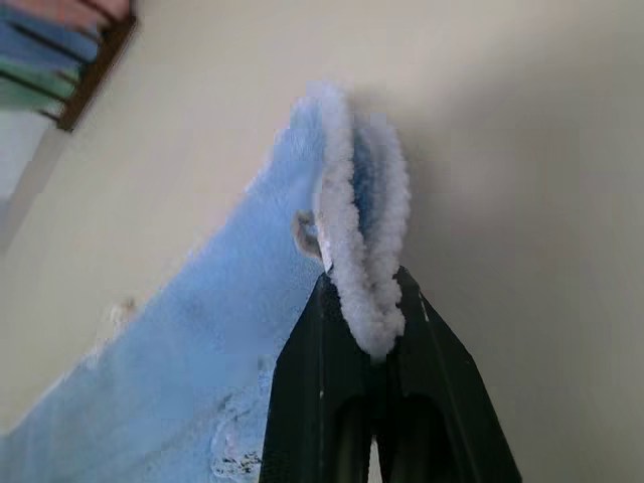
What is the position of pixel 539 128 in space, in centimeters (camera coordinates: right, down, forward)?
(5.5, -2.8, 9.6)

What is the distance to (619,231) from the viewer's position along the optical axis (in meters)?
0.083

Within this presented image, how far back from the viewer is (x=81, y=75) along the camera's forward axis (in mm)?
417

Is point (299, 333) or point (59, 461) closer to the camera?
point (299, 333)

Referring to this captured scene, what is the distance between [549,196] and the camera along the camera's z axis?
0.092 m

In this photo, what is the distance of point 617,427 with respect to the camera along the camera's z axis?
75 mm

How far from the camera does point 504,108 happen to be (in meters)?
0.103

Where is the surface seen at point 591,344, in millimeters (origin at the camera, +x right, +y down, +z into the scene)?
(56, 21, 81)

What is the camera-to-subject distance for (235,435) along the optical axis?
120 mm

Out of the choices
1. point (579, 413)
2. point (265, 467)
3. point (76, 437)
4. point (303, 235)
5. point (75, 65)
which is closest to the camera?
point (265, 467)

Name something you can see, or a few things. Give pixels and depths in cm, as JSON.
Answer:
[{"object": "towel", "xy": [355, 235], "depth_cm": 7.4}]

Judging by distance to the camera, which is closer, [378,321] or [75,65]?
[378,321]

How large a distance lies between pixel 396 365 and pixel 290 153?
8.1 centimetres

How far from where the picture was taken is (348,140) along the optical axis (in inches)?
3.91

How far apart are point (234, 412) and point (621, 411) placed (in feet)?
0.325

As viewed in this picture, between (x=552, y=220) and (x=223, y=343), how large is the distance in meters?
0.104

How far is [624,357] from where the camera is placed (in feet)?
0.254
